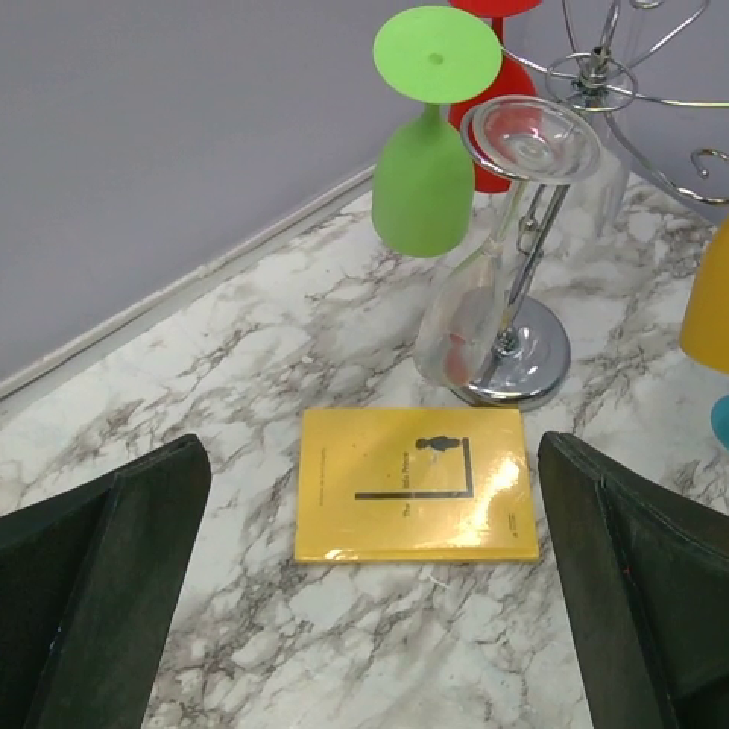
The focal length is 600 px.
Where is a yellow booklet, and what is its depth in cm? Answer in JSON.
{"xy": [401, 485], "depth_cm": 55.2}
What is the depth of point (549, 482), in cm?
14.4
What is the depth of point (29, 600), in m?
0.077
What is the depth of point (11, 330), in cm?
57.6
